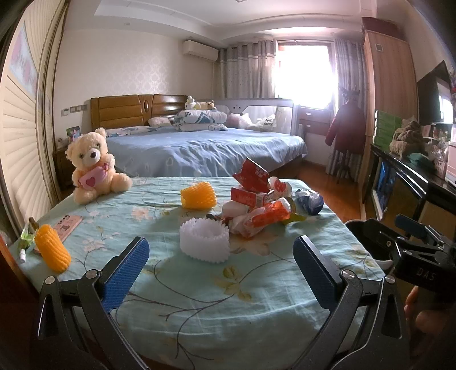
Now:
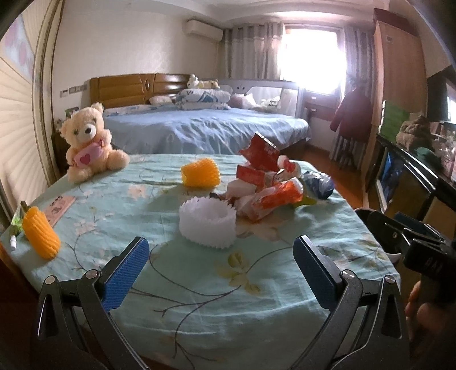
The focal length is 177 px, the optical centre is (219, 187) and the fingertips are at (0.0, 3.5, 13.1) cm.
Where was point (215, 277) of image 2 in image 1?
[212, 286]
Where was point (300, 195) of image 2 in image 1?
[287, 213]
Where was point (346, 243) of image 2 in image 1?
[334, 254]
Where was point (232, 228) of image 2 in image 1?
[225, 245]
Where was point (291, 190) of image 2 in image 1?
[279, 209]
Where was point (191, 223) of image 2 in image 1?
[190, 241]
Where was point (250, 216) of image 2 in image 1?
[243, 234]
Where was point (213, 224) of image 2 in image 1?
[209, 241]
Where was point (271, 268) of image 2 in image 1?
[261, 278]
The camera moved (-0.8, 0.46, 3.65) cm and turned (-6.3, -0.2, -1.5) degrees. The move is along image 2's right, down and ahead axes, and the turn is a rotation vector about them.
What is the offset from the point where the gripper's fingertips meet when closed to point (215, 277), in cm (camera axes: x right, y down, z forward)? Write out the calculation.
In image 1: (212, 286)
Lens distortion: too large to triangulate
Depth: about 19.6 cm
Right of the camera: about -0.5 cm
Down from the camera: about 11.0 cm
Offset = (right, down, depth) - fingertips = (-0.5, 11.0, 19.6) - (0.0, 3.5, 13.1) = (-0.5, 7.5, 6.5) cm
Would closing now pinch that exact spot? no
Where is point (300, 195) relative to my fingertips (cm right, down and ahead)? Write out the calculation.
In image 1: (287, 213)
Lens distortion: too large to triangulate
Depth: about 26.4 cm
Right of the camera: about 13.1 cm
Down from the camera: about 1.3 cm
Offset = (right, down, depth) - fingertips = (13.1, 1.3, 26.4) - (0.0, 3.5, 13.1) = (13.1, -2.2, 13.3) cm
Would closing now pinch that exact spot? no
